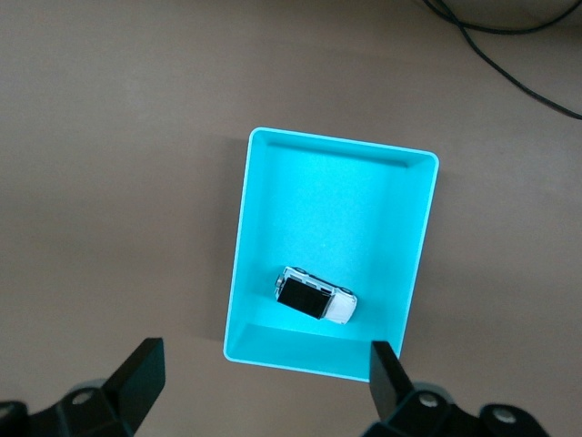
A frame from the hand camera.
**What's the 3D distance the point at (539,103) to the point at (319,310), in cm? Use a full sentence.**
In the real scene, the point at (539,103) and the point at (319,310) are separated by 40.1 cm, point to point.

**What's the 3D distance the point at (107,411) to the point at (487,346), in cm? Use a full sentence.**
In the real scene, the point at (107,411) and the point at (487,346) are separated by 54.5 cm, point to point.

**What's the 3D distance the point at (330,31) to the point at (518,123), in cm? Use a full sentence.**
In the real scene, the point at (330,31) and the point at (518,123) are separated by 27.9 cm, point to point.

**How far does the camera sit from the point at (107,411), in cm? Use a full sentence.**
Relative to the camera, the point at (107,411) sits at a depth of 10.2 cm.

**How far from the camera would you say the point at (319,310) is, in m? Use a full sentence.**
From where the picture was taken, the point at (319,310) is about 0.462 m away.

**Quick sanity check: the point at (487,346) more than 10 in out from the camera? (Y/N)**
Y

